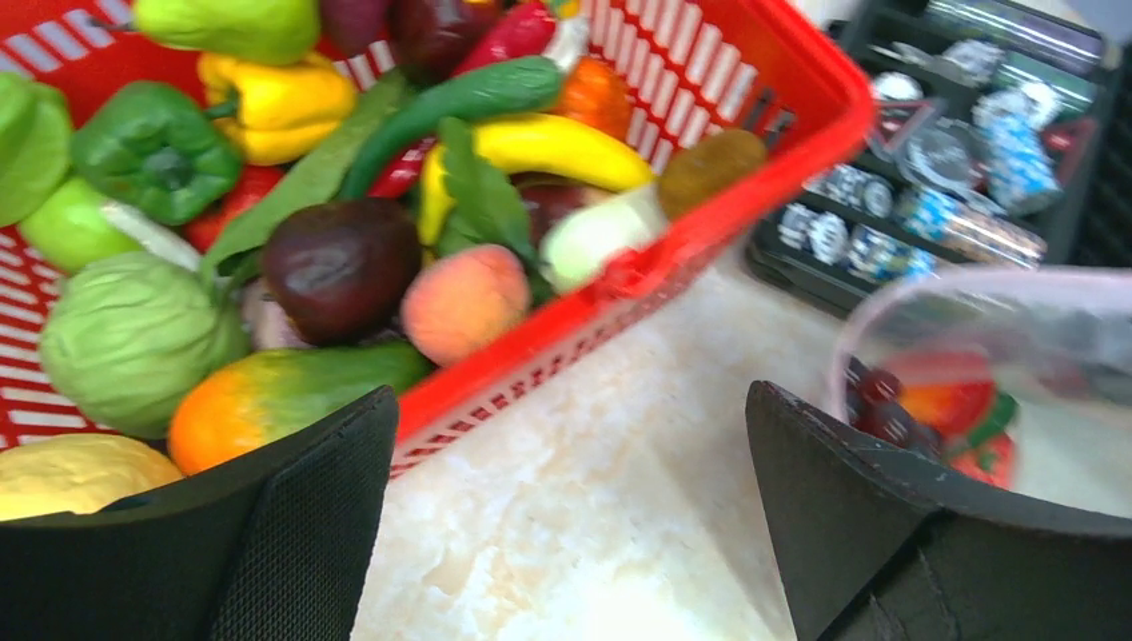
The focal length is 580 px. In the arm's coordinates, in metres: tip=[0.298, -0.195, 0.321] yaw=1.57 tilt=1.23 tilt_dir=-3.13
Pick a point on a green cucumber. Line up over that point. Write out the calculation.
Green cucumber: at (505, 87)
Spot straight below the gripper: (578, 488)
Offset right in the image ≈ -0.038 m
Offset up in the image ≈ 0.184 m
Image right, in the arm's axes = (cos(yaw), sin(yaw)) = (cos(1.57), sin(1.57)) = (0.001, 1.000)
Image up, in the arm's axes = (-sin(yaw), cos(yaw)) = (-1.000, 0.001)
Move = offset right × image right + offset up × image up = -0.038 × (0.001, 1.000) + 0.184 × (-1.000, 0.001) = (-0.184, -0.038) m
New position = tip + move = (0.298, -0.195) + (-0.184, -0.038) = (0.114, -0.233) m
Length of the move = √((-0.184)² + (-0.038)²) = 0.188 m
Already lined up (within 0.02 m)? 0.188 ≥ 0.02, so no
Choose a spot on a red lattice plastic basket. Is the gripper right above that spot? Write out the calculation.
Red lattice plastic basket: at (721, 60)
Spot straight below the gripper: (578, 488)
Offset right in the image ≈ 0.078 m
Offset up in the image ≈ 0.208 m
Image right, in the arm's axes = (cos(yaw), sin(yaw)) = (cos(1.57), sin(1.57)) = (0.001, 1.000)
Image up, in the arm's axes = (-sin(yaw), cos(yaw)) = (-1.000, 0.001)
Move = offset right × image right + offset up × image up = 0.078 × (0.001, 1.000) + 0.208 × (-1.000, 0.001) = (-0.208, 0.078) m
New position = tip + move = (0.298, -0.195) + (-0.208, 0.078) = (0.090, -0.117) m
Length of the move = √((-0.208)² + 0.078²) = 0.222 m
Lined up (within 0.02 m)? 0.222 ≥ 0.02, so no
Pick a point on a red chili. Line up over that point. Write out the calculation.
Red chili: at (521, 36)
Spot straight below the gripper: (578, 488)
Offset right in the image ≈ -0.031 m
Offset up in the image ≈ 0.221 m
Image right, in the arm's axes = (cos(yaw), sin(yaw)) = (cos(1.57), sin(1.57)) = (0.001, 1.000)
Image up, in the arm's axes = (-sin(yaw), cos(yaw)) = (-1.000, 0.001)
Move = offset right × image right + offset up × image up = -0.031 × (0.001, 1.000) + 0.221 × (-1.000, 0.001) = (-0.221, -0.031) m
New position = tip + move = (0.298, -0.195) + (-0.221, -0.031) = (0.077, -0.226) m
Length of the move = √((-0.221)² + (-0.031)²) = 0.223 m
Already lined up (within 0.02 m)? 0.223 ≥ 0.02, so no
